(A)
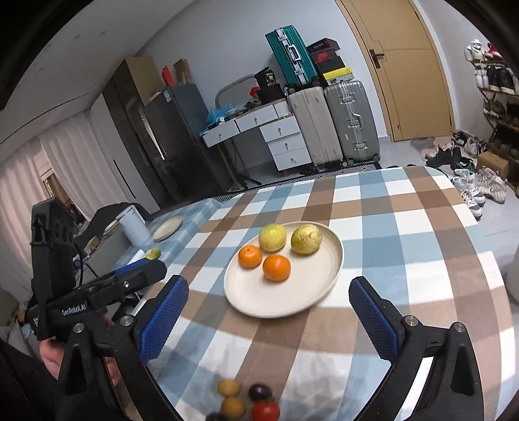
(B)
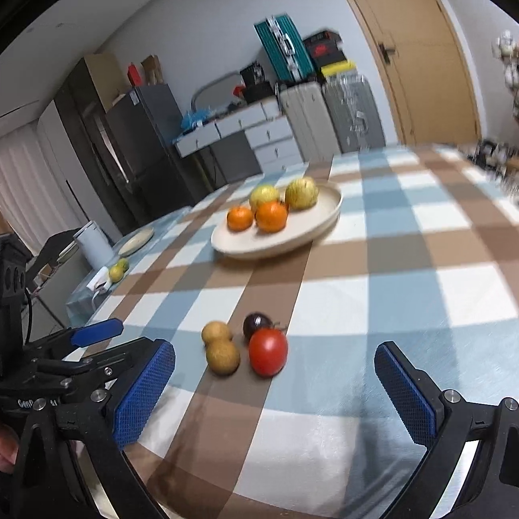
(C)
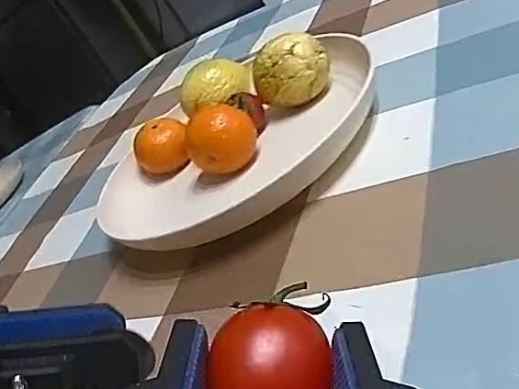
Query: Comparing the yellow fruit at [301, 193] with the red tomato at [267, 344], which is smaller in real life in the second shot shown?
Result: red tomato
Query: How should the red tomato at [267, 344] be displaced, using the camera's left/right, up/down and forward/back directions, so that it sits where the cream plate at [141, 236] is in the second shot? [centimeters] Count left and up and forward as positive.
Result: 59.3, 22.5, 82.1
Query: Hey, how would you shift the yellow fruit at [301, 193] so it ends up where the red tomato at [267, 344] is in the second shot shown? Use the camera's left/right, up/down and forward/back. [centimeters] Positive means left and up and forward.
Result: 4.4, -16.8, -17.9
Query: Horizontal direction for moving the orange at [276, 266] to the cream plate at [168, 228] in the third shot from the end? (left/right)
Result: left
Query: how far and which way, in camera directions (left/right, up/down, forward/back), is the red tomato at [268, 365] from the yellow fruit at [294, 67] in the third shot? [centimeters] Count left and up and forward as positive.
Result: 1.7, -11.7, -23.1
